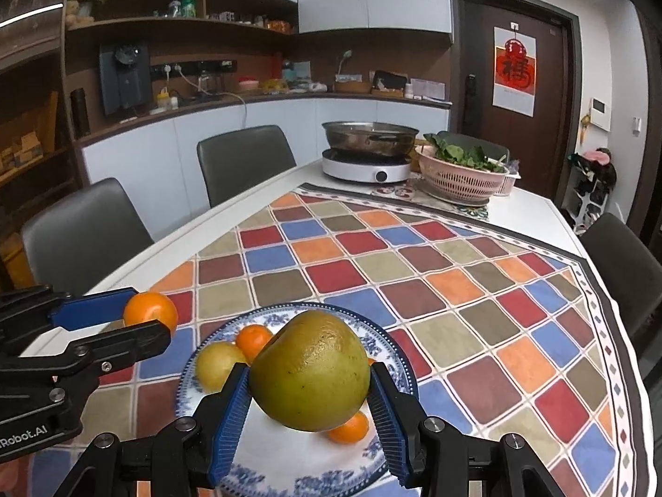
1. Numbering them 1 and 2 from the right in this photo, which gets number 1, the orange fruit at column 151, row 312 or the greenish-brown fruit at column 312, row 376?
a) the orange fruit
b) the greenish-brown fruit
b
2. If the left and right halves of the photo were swapped, would the orange fruit at column 151, row 312 end up in the right half?
a) no
b) yes
b
